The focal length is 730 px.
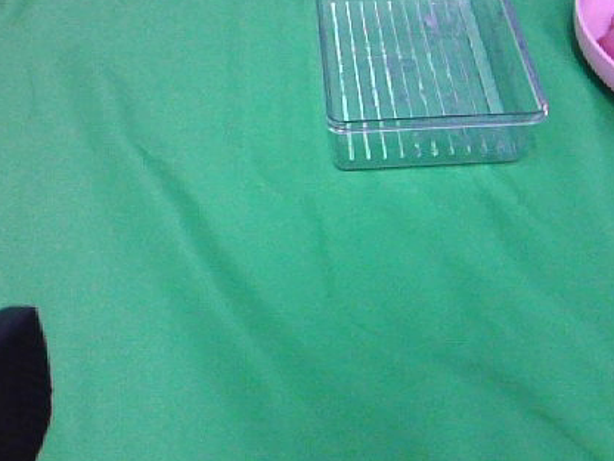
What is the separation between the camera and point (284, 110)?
0.492m

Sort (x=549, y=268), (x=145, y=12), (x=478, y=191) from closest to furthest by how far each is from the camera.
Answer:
1. (x=549, y=268)
2. (x=478, y=191)
3. (x=145, y=12)

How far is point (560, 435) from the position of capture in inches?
14.41

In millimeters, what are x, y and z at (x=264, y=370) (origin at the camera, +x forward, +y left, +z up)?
(387, 21, -71)

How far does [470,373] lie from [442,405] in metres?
0.024

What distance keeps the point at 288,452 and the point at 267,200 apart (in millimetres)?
151

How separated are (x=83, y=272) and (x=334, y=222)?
14.6cm

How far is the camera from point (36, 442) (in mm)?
121

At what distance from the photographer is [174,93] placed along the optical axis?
502mm

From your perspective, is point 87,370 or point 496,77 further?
point 496,77

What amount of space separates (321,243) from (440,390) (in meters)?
0.108

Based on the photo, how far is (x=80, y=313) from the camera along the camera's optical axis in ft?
1.336

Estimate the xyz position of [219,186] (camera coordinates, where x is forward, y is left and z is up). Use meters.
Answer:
(0.455, 0.055, 0.027)

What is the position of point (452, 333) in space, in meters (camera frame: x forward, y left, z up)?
(0.397, -0.078, -0.055)

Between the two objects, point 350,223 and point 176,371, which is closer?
point 176,371

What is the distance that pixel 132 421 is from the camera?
0.374 m

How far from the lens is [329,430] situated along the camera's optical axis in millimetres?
369

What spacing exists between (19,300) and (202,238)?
0.103 meters

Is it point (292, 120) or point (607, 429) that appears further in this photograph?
point (292, 120)

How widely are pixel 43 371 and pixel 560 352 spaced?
32.2 cm

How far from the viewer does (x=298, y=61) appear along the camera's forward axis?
20.44 inches

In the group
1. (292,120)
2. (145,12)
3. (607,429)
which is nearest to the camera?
(607,429)

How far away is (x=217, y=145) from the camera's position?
47.4cm
